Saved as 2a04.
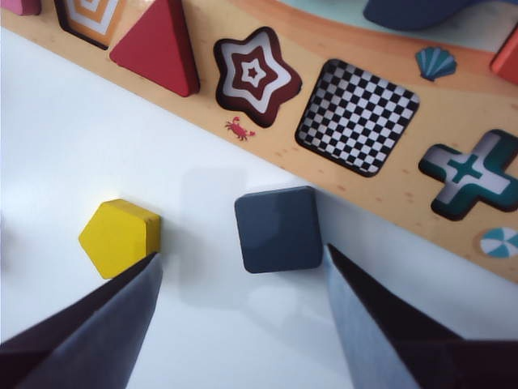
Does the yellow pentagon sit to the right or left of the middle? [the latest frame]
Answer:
left
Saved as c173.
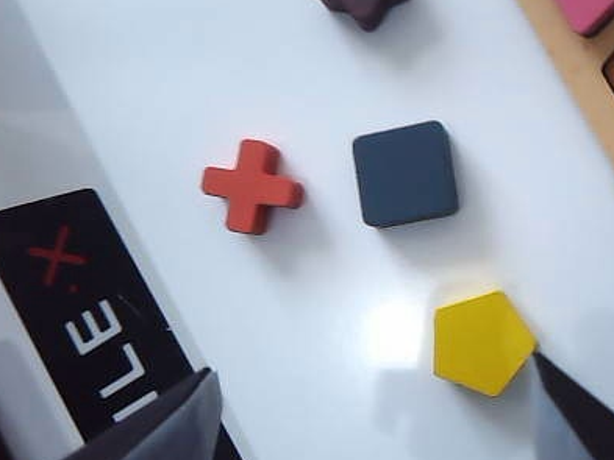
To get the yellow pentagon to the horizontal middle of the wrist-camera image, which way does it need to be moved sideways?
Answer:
left
